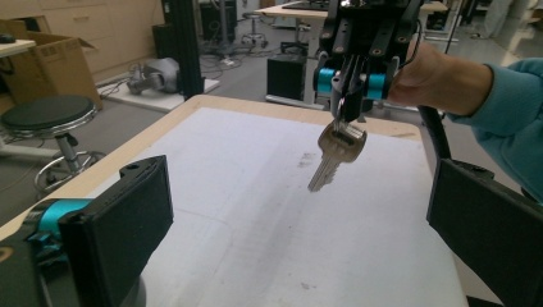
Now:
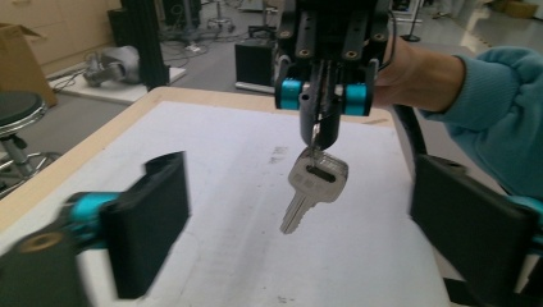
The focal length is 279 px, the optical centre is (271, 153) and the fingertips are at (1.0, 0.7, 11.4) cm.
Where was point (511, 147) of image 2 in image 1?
[537, 153]
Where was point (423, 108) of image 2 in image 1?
[450, 111]
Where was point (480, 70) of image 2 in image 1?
[508, 78]
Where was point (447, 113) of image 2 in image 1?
[474, 116]
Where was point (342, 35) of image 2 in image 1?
[372, 37]
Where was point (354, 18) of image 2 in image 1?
[383, 25]
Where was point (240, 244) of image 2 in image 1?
[268, 236]
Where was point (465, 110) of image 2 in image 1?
[492, 115]
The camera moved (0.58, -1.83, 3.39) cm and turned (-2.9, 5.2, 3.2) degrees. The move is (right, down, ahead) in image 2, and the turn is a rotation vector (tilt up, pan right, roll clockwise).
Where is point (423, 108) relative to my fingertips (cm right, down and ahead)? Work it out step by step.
In image 1: (450, 111)
Lens distortion: small, but the parallax is too slight for a reliable depth
Depth: about 26.0 cm
Right of the camera: about 14.3 cm
Down from the camera: about -4.3 cm
From the fingertips = (right, down, depth) - fingertips = (14.3, -4.3, 26.0) - (1.0, 0.7, 11.4) = (13.3, -5.0, 14.6) cm
Between the fingers? no
